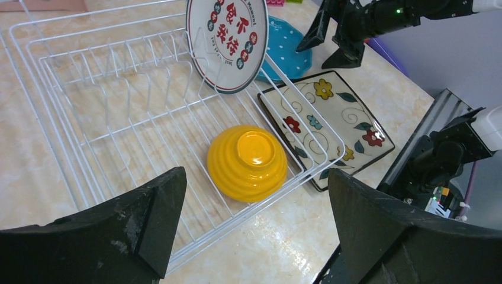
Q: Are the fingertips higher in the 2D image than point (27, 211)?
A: yep
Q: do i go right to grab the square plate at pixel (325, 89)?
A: yep
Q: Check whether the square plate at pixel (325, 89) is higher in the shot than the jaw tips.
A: yep
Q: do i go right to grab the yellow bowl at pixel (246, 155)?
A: nope
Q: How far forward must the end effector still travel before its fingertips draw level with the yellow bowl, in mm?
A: 130 mm
